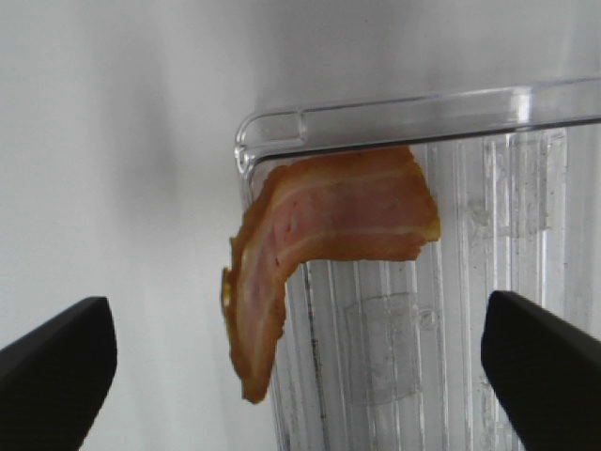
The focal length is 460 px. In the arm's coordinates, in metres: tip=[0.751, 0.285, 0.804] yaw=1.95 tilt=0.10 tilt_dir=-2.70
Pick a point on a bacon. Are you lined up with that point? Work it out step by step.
Bacon: pixel (358, 206)
Where the gripper would land: (296, 249)
Offset right in the picture ≈ 0.024 m
Offset up in the picture ≈ 0.014 m
Picture right, in the arm's axes = (cos(yaw), sin(yaw)) = (cos(1.95), sin(1.95)) = (-0.370, 0.929)
Picture up, in the arm's axes = (-sin(yaw), cos(yaw)) = (-0.929, -0.370)
Move = offset right × picture right + offset up × picture up = 0.024 × (-0.370, 0.929) + 0.014 × (-0.929, -0.370) = (-0.022, 0.017) m
Target = tip + move = (0.751, 0.285) + (-0.022, 0.017) = (0.729, 0.302) m
Length of the move = √((-0.022)² + 0.017²) = 0.028 m
Lined up (within 0.02 m)? 0.028 ≥ 0.02, so no
